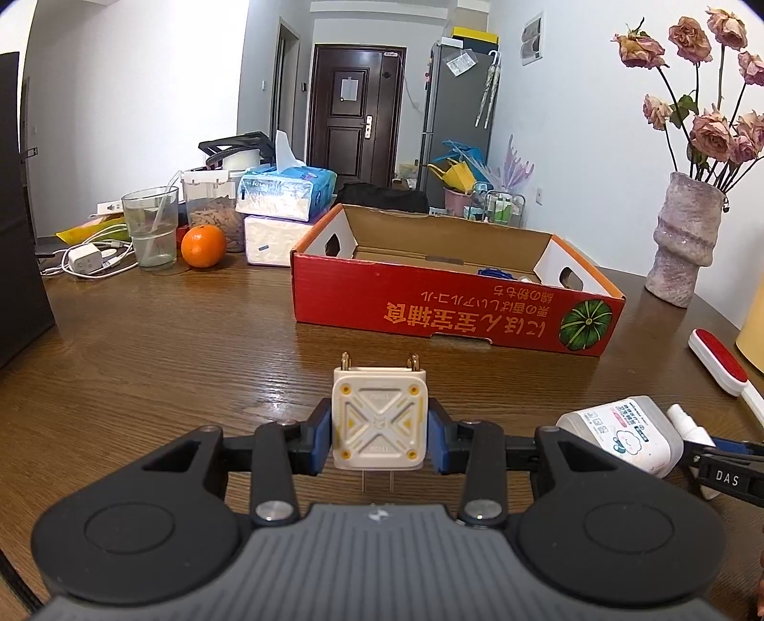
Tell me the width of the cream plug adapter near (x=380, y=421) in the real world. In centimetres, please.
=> 3.4 centimetres
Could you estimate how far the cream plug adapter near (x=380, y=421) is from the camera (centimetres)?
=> 12.4 centimetres
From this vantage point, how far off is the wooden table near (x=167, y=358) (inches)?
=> 10.6 inches
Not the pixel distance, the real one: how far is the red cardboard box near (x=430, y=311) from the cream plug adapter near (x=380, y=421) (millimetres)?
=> 207 millimetres
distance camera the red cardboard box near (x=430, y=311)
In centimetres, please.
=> 32.1 centimetres
